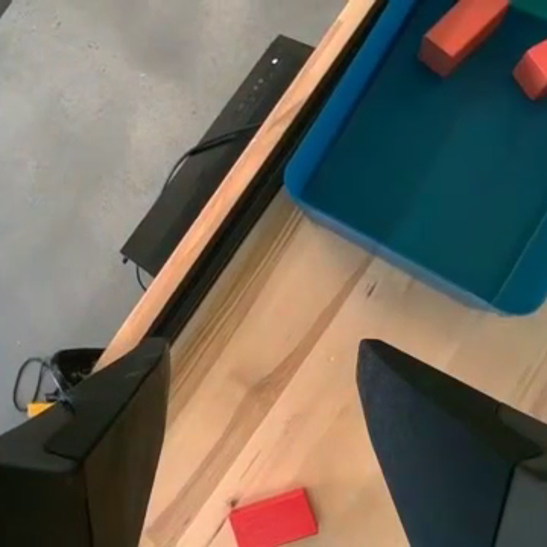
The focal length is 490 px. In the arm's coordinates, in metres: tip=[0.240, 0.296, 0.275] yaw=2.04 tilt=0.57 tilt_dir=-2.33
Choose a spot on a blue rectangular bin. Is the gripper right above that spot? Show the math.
Blue rectangular bin: pixel (453, 228)
Going straight down, the gripper lands at: (321, 368)
Gap right in the image ≈ 0.105 m
Gap up in the image ≈ 0.106 m
Image right, in the arm's axes = (cos(yaw), sin(yaw)) = (cos(2.04), sin(2.04)) = (-0.452, 0.892)
Image up, in the arm's axes = (-sin(yaw), cos(yaw)) = (-0.892, -0.452)
Move = gap right · image right + gap up · image up = 0.105 · (-0.452, 0.892) + 0.106 · (-0.892, -0.452) = (-0.142, 0.046) m
Goal = tip + move = (0.240, 0.296) + (-0.142, 0.046) = (0.098, 0.342) m
Distance to move = √((-0.142)² + 0.046²) = 0.149 m
Lined up (within 0.02 m)? 0.149 ≥ 0.02, so no
